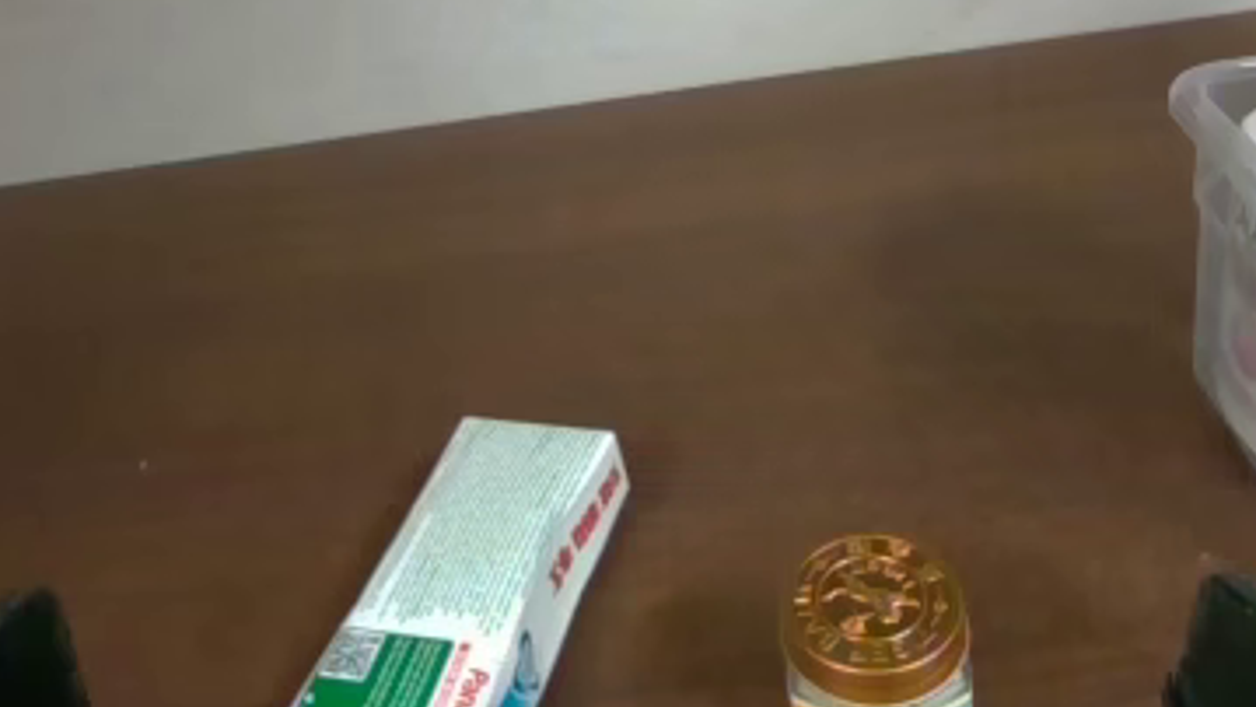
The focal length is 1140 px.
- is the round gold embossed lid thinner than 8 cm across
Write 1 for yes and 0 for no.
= 1
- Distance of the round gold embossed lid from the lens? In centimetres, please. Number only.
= 23.8
